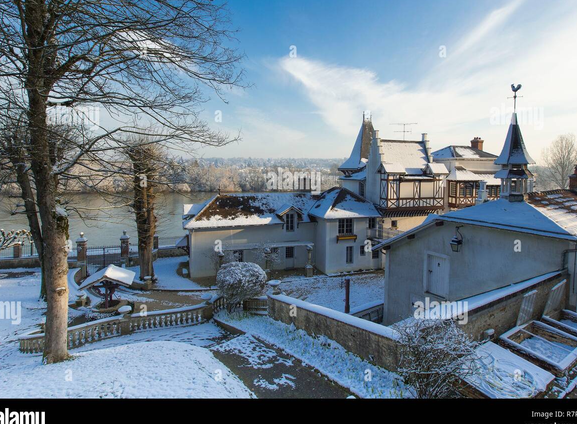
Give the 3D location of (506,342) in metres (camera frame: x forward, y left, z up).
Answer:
(6.85, -4.61, -2.76)

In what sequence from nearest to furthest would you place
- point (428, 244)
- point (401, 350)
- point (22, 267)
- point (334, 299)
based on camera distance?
1. point (401, 350)
2. point (428, 244)
3. point (334, 299)
4. point (22, 267)

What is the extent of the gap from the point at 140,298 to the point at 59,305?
9.42 metres

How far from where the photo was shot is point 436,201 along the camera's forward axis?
2531 centimetres

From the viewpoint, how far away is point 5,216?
28665mm

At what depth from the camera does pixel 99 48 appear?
20.0ft

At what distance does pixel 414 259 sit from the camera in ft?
41.7

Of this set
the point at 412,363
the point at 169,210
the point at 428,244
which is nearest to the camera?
the point at 412,363

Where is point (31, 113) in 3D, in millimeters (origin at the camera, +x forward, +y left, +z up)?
(5537, 4354, 1666)

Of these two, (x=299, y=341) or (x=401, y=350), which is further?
(x=299, y=341)

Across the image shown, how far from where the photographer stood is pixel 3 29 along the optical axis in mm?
4710

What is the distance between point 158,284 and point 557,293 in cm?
1864

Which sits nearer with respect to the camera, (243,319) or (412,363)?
(412,363)

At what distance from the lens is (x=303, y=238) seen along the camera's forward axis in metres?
24.2

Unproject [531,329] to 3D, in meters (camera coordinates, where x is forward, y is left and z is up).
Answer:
(7.58, -5.69, -2.75)

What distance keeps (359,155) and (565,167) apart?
86.8 feet

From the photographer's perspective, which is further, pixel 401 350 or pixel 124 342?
pixel 124 342

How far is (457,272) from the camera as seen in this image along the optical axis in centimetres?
1096

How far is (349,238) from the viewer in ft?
76.2

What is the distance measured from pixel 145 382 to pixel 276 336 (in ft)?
15.3

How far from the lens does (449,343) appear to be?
16.9 ft

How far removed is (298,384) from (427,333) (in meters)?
3.36

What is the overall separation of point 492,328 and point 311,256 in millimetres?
17294
